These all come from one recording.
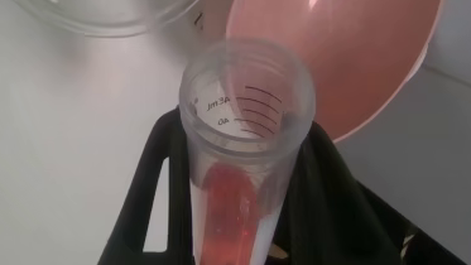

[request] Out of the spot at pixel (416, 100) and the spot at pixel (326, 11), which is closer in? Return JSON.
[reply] {"estimate": "spot at pixel (326, 11)"}
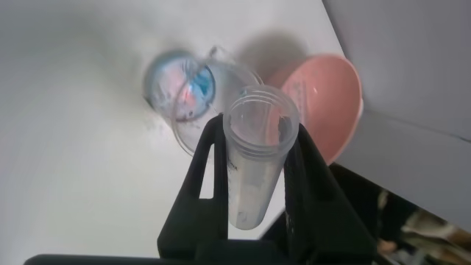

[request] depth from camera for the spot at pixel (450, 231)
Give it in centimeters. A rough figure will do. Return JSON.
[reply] {"estimate_cm": 83}
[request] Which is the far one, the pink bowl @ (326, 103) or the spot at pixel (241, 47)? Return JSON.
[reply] {"estimate": "pink bowl @ (326, 103)"}
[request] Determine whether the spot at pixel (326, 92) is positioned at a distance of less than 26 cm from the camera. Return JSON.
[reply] {"estimate": false}
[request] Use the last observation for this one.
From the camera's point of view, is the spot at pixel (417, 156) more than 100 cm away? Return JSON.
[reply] {"estimate": false}
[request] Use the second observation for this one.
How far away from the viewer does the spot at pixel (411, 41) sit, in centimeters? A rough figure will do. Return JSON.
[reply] {"estimate_cm": 27}
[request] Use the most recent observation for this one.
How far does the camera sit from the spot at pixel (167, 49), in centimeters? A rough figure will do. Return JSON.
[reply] {"estimate_cm": 24}
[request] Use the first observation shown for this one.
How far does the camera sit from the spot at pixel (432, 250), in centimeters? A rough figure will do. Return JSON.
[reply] {"estimate_cm": 84}
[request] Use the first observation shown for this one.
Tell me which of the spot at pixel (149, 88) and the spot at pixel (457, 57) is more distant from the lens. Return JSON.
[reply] {"estimate": "spot at pixel (457, 57)"}
